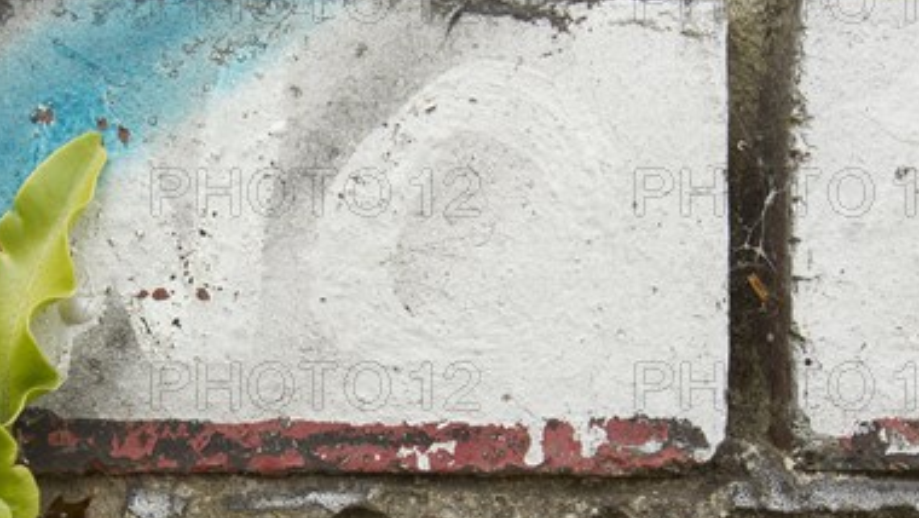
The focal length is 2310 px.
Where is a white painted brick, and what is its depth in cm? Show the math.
Pixel: (429, 233)
Opposite edges: (90, 291), (719, 180)
Size in the image = sqrt((719 - 90)**2 + (291 - 180)**2) = 639 px
Real size ~ 8.9 cm
Distance = focal length * real size / size in the image = 2310 * 8.9 / 639 = 32.2 cm
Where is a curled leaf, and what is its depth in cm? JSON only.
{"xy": [30, 274], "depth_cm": 31.3}
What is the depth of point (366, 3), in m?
0.323
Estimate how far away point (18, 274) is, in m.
0.313
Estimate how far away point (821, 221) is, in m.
0.324
